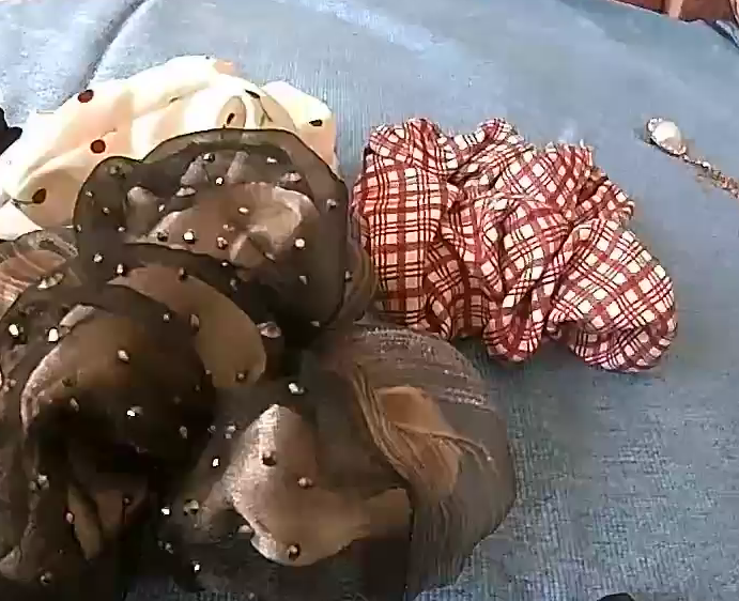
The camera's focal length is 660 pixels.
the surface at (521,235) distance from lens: 5.6 inches
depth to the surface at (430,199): 5.9 inches
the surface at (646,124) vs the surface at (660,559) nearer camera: the surface at (660,559)
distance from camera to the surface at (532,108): 10.3 inches
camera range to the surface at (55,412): 2.7 inches
